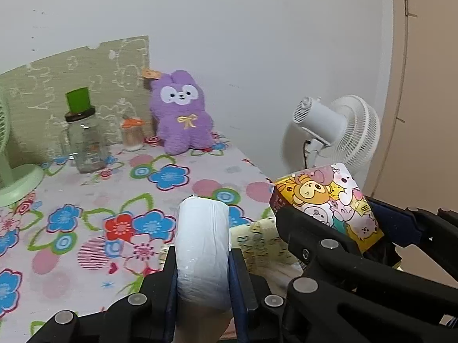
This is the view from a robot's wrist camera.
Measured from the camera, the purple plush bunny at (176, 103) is 53.0 cm away.
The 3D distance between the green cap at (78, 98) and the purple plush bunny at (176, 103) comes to 22.3 cm.
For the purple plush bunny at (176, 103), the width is 11.8 cm.
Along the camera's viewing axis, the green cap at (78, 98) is 42.9 cm out.
